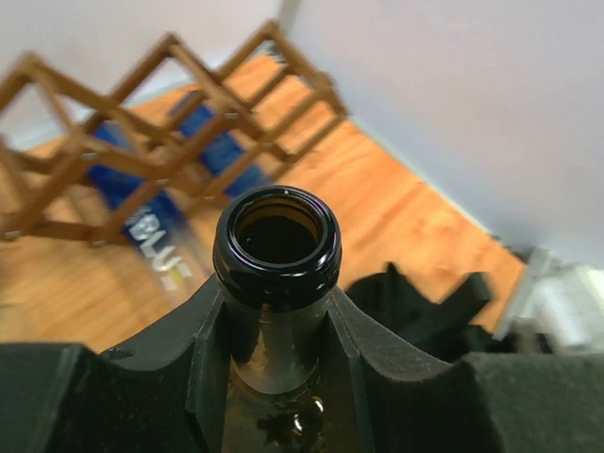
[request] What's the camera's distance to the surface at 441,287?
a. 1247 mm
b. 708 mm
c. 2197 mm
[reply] b
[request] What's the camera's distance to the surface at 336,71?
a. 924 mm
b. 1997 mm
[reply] a
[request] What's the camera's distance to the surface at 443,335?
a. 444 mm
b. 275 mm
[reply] b
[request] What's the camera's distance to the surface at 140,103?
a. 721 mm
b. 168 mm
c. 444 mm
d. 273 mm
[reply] a
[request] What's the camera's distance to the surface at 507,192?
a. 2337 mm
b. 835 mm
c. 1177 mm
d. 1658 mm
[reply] b
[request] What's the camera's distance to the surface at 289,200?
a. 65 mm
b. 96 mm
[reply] b
